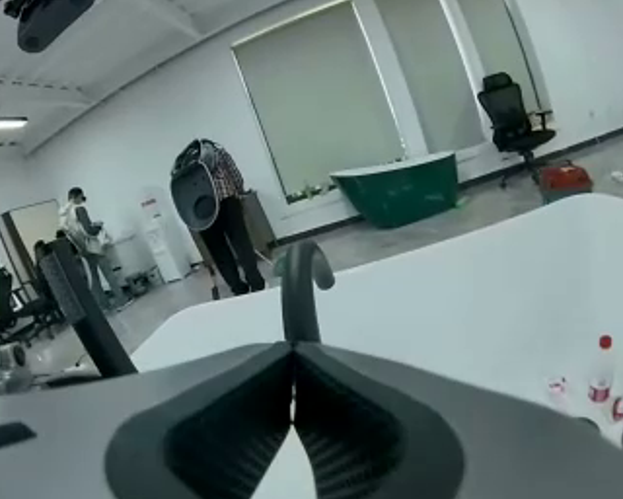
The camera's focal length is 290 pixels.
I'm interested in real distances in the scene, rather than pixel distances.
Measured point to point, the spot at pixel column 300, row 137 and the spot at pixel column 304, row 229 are 1.11 m apart.
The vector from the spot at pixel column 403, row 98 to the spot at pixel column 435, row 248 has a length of 2.72 m.
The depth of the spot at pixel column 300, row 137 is 3.28 m.
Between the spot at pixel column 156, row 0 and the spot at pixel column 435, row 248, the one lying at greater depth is the spot at pixel column 156, row 0.
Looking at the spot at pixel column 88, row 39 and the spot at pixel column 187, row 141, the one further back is the spot at pixel column 187, row 141.
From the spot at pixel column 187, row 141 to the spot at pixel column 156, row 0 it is 1.72 m.
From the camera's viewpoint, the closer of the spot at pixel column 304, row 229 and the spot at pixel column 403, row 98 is the spot at pixel column 403, row 98.
